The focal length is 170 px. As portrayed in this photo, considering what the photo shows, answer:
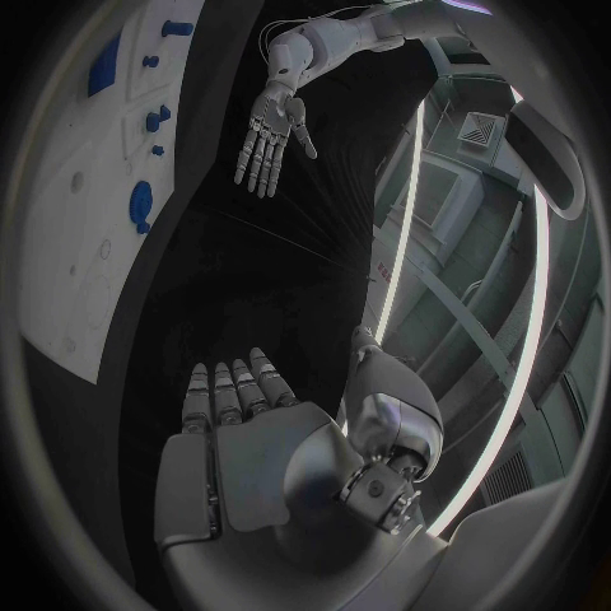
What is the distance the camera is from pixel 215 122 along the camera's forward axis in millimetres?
438

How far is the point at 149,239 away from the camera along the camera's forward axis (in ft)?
0.961
